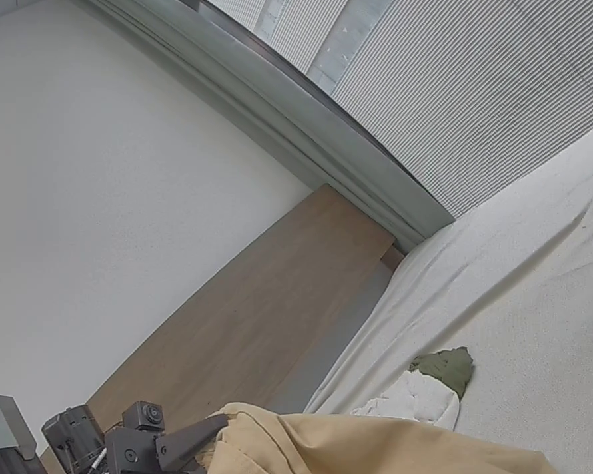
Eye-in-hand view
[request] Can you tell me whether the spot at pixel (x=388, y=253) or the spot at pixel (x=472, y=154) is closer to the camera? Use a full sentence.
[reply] Measured from the camera, the closer of the spot at pixel (x=388, y=253) and the spot at pixel (x=472, y=154) is the spot at pixel (x=472, y=154).
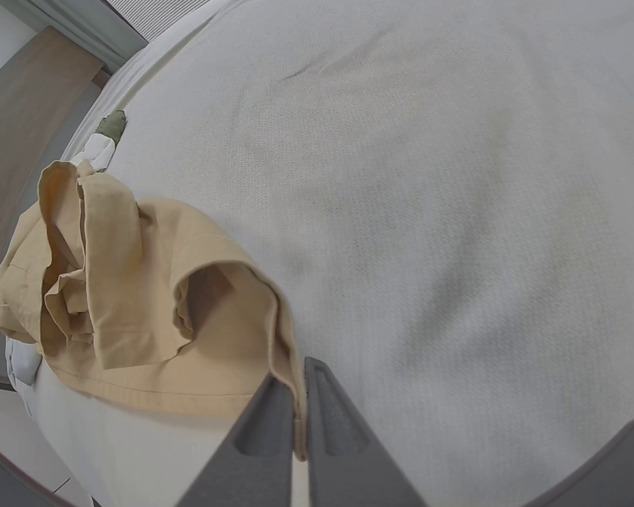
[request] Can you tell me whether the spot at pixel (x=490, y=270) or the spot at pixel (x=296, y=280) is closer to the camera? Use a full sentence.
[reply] Measured from the camera, the closer of the spot at pixel (x=490, y=270) and the spot at pixel (x=296, y=280) is the spot at pixel (x=490, y=270).
